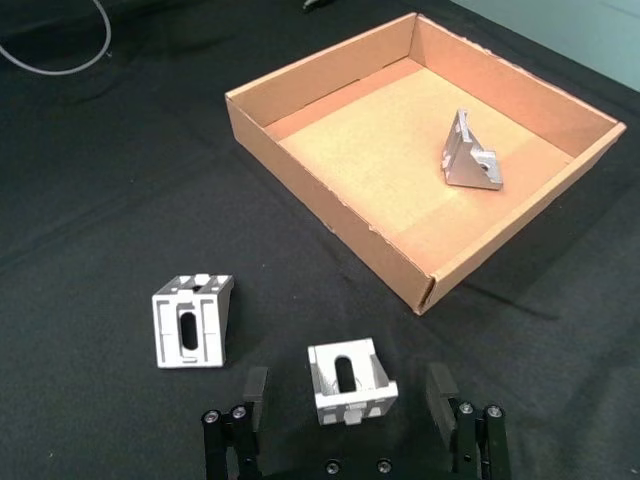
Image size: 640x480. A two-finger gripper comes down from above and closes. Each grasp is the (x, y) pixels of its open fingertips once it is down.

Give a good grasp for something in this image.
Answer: [[444, 133], [483, 190]]

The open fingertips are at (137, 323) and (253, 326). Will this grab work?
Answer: Yes

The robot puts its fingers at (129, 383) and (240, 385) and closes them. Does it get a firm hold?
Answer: No

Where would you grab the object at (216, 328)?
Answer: [[146, 314], [247, 313]]

